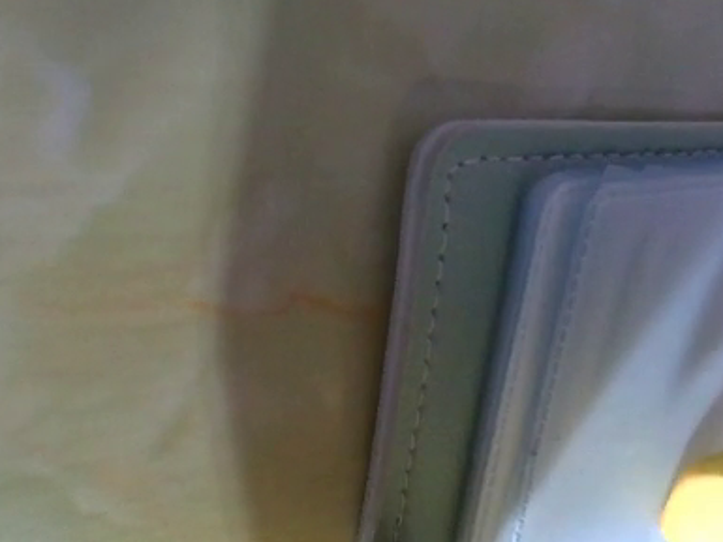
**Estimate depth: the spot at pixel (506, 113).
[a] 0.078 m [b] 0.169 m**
[a] 0.078 m

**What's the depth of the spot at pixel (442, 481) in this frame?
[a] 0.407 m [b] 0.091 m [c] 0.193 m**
[b] 0.091 m

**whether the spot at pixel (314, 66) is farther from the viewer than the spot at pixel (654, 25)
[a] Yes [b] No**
[b] No

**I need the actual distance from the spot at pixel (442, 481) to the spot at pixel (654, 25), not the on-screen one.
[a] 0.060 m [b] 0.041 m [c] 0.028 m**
[a] 0.060 m

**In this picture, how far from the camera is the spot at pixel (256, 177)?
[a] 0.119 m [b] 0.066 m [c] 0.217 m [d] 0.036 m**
[b] 0.066 m

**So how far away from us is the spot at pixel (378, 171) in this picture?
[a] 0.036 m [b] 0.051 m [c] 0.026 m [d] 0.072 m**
[d] 0.072 m

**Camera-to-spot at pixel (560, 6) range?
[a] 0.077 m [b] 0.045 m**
[a] 0.077 m

